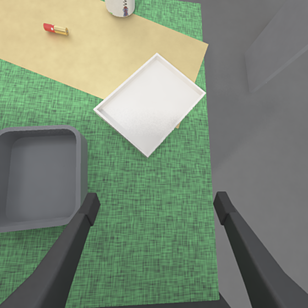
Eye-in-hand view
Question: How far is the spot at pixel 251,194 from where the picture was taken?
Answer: 1.114 m

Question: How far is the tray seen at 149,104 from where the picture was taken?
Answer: 0.340 m

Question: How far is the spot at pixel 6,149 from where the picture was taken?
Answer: 0.279 m

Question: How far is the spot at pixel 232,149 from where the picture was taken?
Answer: 1.173 m

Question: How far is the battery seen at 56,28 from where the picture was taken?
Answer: 0.345 m

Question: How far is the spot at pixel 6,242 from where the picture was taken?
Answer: 0.262 m

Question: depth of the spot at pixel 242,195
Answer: 1.105 m

